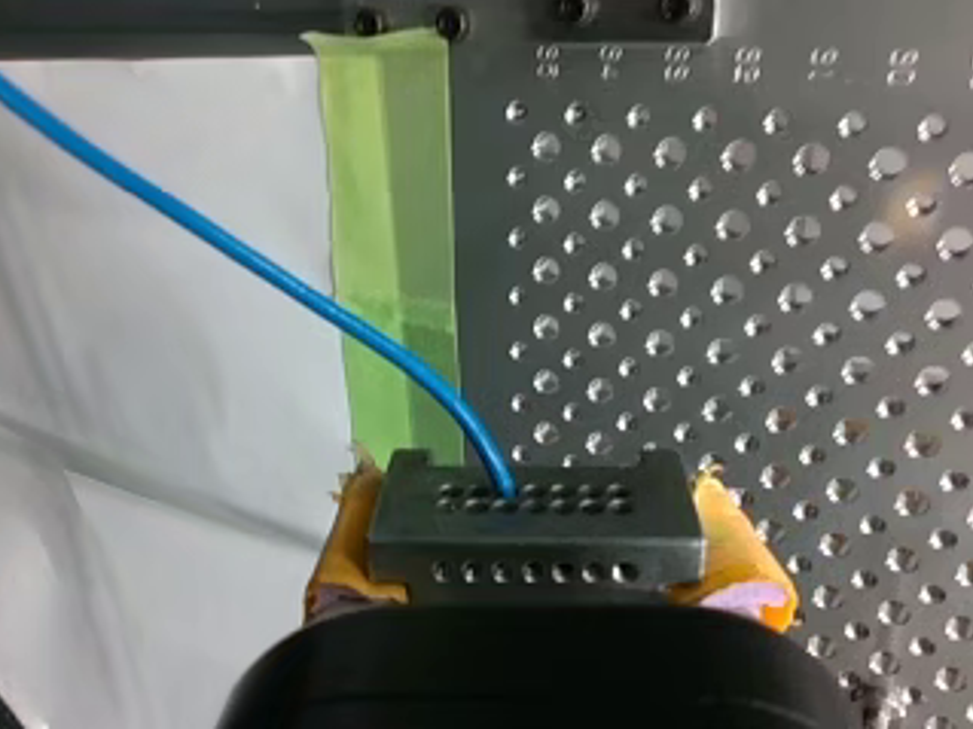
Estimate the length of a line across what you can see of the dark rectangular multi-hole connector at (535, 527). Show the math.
Actual size ≈ 4.1 cm
Opposite edges: (370, 527), (700, 527)
Size in pixels = 700 − 370 = 330 px
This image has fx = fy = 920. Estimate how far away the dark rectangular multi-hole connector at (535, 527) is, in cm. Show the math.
Distance = focal length × actual size ÷ size in pixels = 920 × 4.1 ÷ 330 = 11.4 cm
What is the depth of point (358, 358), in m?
0.350
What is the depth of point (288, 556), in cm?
41.0
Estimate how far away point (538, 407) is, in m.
0.323
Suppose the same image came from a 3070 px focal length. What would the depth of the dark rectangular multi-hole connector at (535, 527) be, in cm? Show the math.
Distance = focal length × actual size ÷ size in pixels = 3070 × 4.1 ÷ 330 = 38.1 cm
